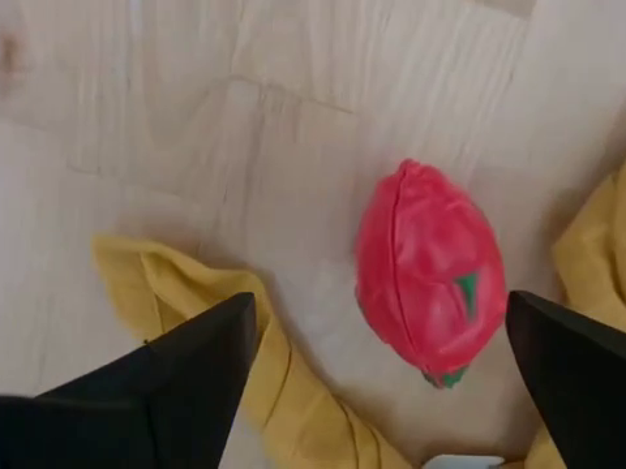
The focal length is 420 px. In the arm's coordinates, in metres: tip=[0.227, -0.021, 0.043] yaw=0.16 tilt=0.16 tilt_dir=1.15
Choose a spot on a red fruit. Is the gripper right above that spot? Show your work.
Red fruit: at (432, 285)
Where the gripper would land: (367, 283)
Offset right in the picture ~ 0.017 m
Offset up in the picture ~ 0.002 m
Picture right, in the arm's axes = (cos(yaw), sin(yaw)) = (cos(0.16), sin(0.16)) = (0.987, 0.159)
Picture up, in the arm's axes = (-sin(yaw), cos(yaw)) = (-0.159, 0.987)
Move = offset right * picture right + offset up * picture up = 0.017 * (0.987, 0.159) + 0.002 * (-0.159, 0.987) = (0.016, 0.005) m
Target = tip + move = (0.227, -0.021) + (0.016, 0.005) = (0.243, -0.016) m
Length of the move = sqrt(0.016**2 + 0.005**2) = 0.017 m
Lined up (within 0.02 m)? 0.017 < 0.02, so yes
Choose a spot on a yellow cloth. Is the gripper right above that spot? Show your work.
Yellow cloth: at (162, 285)
Where the gripper would land: (367, 283)
Offset right in the picture ~ -0.069 m
Offset up in the picture ~ -0.008 m
Picture right, in the arm's axes = (cos(yaw), sin(yaw)) = (cos(0.16), sin(0.16)) = (0.987, 0.159)
Picture up, in the arm's axes = (-sin(yaw), cos(yaw)) = (-0.159, 0.987)
Move = offset right * picture right + offset up * picture up = -0.069 * (0.987, 0.159) + (-0.008) * (-0.159, 0.987) = (-0.067, -0.019) m
Target = tip + move = (0.227, -0.021) + (-0.067, -0.019) = (0.160, -0.040) m
Length of the move = sqrt((-0.067)**2 + (-0.019)**2) = 0.070 m
Lined up (within 0.02 m)? 0.070 >= 0.02, so no
